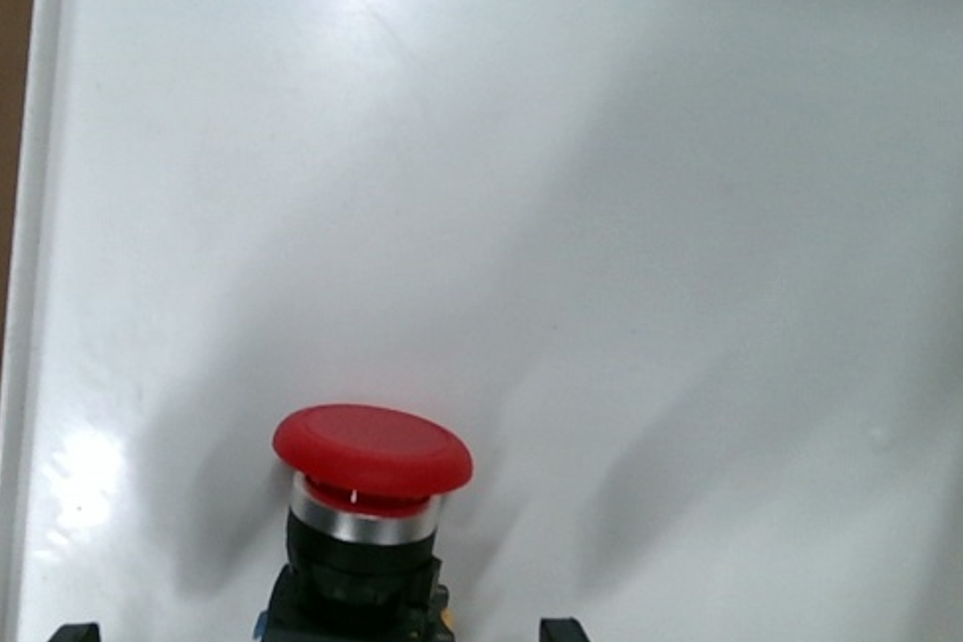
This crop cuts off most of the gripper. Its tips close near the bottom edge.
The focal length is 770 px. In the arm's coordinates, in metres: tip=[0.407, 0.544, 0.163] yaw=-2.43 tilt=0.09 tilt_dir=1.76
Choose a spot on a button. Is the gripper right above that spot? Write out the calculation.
Button: at (351, 563)
Spot straight below the gripper: (334, 562)
Error right in the image ≈ 0.004 m
Error up in the image ≈ 0.000 m
Image right, in the arm's axes = (cos(yaw), sin(yaw)) = (cos(-2.43), sin(-2.43)) = (-0.757, -0.653)
Image up, in the arm's axes = (-sin(yaw), cos(yaw)) = (0.653, -0.757)
Move = error right * image right + error up * image up = 0.004 * (-0.757, -0.653) + 0.000 * (0.653, -0.757) = (-0.003, -0.003) m
Goal = tip + move = (0.407, 0.544) + (-0.003, -0.003) = (0.404, 0.541) m
Distance to move = sqrt((-0.003)^2 + (-0.003)^2) = 0.004 m
Lined up (within 0.02 m)? 0.004 < 0.02, so yes
